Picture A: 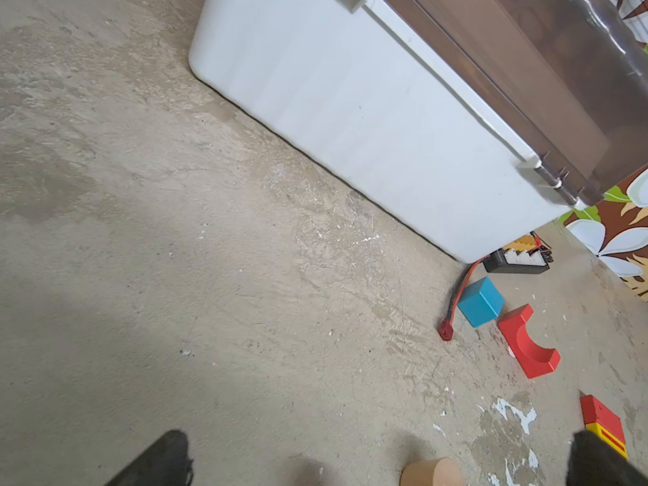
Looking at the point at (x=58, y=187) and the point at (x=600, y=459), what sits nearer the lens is the point at (x=600, y=459).
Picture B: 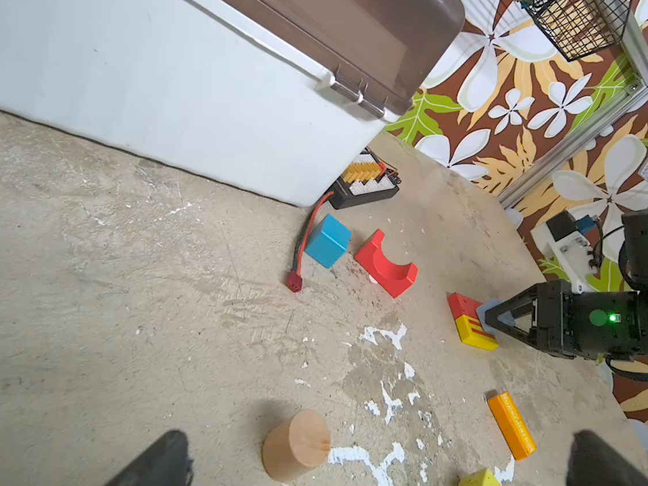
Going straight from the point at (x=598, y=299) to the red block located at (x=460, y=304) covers 0.15 m.
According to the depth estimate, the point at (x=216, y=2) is 0.22 m from the camera.
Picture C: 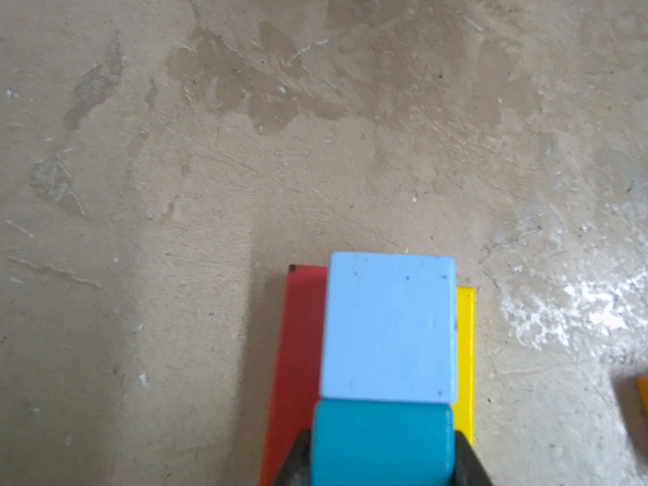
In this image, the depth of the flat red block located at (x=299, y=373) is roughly 0.11 m.
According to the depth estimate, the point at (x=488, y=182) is 0.13 m from the camera.
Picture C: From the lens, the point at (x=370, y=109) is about 0.15 m away.
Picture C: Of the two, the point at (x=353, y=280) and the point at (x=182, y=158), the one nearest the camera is the point at (x=353, y=280).
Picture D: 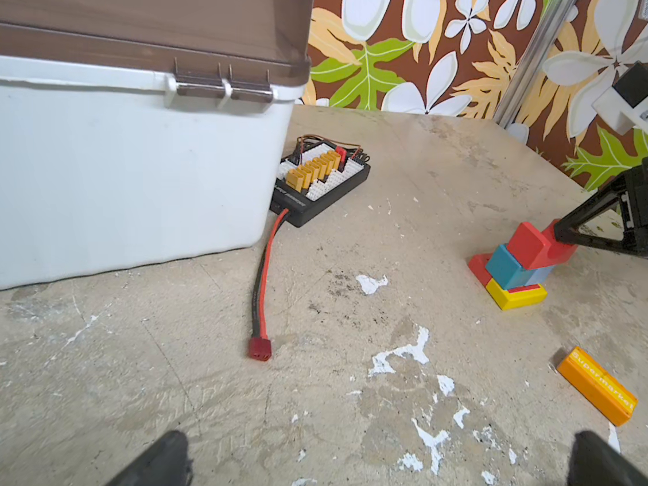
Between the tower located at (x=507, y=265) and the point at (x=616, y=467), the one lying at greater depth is the tower located at (x=507, y=265).
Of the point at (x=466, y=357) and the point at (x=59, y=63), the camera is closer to the point at (x=59, y=63).
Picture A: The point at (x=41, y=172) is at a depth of 0.22 m.
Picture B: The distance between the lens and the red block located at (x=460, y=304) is 0.45 m.
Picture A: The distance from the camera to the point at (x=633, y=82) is 0.23 m.
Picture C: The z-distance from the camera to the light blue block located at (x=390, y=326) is 0.08 m.
